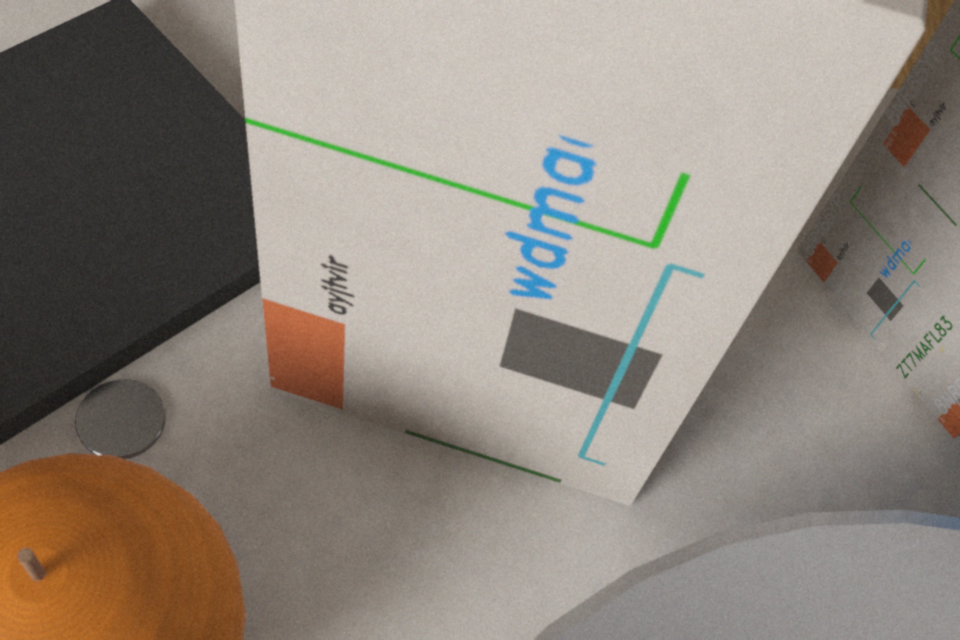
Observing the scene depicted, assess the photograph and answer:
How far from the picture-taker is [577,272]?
0.208 meters

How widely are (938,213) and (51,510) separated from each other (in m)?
0.211

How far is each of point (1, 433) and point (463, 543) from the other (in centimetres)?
11.3

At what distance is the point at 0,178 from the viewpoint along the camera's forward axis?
302mm

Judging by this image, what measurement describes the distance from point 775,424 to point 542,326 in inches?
4.04

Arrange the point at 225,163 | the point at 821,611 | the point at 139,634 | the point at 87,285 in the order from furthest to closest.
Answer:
1. the point at 225,163
2. the point at 87,285
3. the point at 821,611
4. the point at 139,634

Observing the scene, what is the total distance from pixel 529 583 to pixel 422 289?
85 millimetres

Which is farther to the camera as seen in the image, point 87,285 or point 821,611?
point 87,285

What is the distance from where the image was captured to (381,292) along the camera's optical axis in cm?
23.3

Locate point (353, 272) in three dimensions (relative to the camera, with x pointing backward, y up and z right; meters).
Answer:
(-0.230, 0.010, -0.026)

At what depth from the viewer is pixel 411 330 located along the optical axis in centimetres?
24.3

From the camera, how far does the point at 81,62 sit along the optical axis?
325 mm

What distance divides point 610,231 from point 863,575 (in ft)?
0.349

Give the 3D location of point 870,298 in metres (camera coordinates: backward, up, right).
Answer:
(-0.310, 0.006, 0.107)

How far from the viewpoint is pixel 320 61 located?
0.181 m

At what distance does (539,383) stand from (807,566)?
6.9cm

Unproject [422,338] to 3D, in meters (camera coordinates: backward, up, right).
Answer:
(-0.244, -0.004, -0.012)

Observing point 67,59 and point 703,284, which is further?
point 67,59

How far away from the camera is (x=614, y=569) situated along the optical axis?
27.5 centimetres

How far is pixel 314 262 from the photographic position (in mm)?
231

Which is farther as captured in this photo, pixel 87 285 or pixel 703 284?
pixel 87 285

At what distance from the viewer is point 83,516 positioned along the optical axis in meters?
0.205

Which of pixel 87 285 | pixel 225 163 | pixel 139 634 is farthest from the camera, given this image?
pixel 225 163
